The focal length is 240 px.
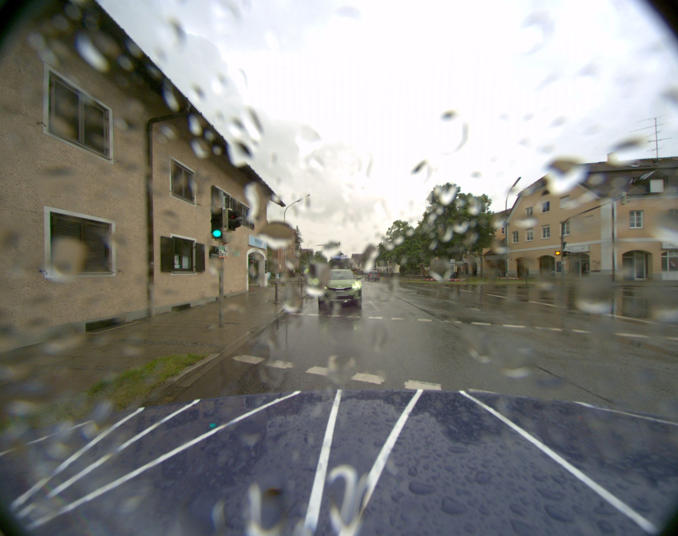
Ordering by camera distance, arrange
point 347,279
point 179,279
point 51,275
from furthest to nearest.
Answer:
point 347,279, point 179,279, point 51,275

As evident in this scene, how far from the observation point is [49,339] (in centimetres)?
479

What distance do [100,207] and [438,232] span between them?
31.0 m

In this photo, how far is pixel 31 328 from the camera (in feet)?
14.8

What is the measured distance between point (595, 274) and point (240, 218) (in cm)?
3252

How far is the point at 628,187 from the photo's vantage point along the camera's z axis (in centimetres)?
2298

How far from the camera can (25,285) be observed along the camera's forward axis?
14.7 ft

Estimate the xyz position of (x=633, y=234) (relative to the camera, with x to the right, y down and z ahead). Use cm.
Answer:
(2708, -329, 2201)

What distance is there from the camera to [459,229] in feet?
111

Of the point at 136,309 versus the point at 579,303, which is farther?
the point at 579,303

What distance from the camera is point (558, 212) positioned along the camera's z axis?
27048 mm

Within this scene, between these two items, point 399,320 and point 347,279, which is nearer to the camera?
point 399,320

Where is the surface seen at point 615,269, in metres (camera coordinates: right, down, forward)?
(25.63, -0.09, 22.18)

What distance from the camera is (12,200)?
14.1 ft

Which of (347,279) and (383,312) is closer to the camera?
(383,312)

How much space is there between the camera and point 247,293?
1424cm

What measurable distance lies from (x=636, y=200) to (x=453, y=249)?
644 inches

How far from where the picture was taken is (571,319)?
25.5 meters

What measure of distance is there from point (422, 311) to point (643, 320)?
28.8 meters

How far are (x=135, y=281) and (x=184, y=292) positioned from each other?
2.11 m

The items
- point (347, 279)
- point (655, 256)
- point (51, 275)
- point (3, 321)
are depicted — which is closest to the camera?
point (3, 321)

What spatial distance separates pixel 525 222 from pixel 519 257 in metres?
4.69

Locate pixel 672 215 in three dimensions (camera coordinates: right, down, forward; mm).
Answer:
(30208, -4990, 21661)
